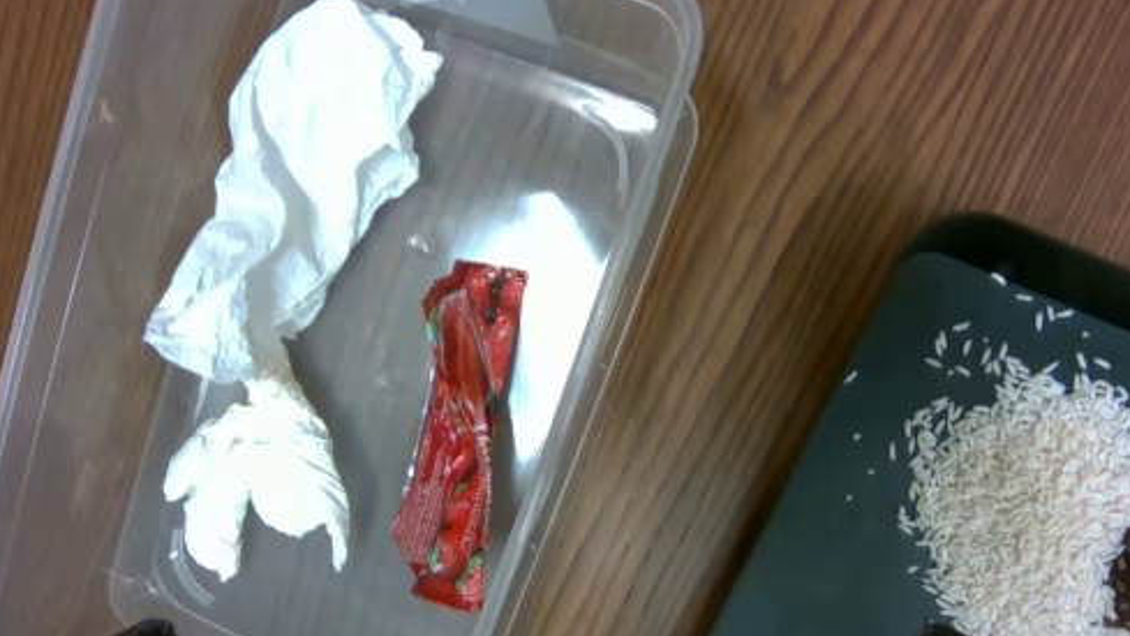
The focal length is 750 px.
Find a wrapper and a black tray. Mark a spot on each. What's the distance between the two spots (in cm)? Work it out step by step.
Wrapper: at (461, 438), depth ~ 30.0 cm
Black tray: at (851, 579), depth ~ 30.9 cm
Difference in the image plane ~ 17.1 cm
Depth difference = 30.9 - 30.0 = 0.9 cm
Distance = sqrt(difference in the image plane**2 + depth difference**2) = sqrt(17.1**2 + 0.9**2) = 17.1 cm
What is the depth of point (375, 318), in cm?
33.5
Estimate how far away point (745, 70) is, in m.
0.301
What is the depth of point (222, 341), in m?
0.290
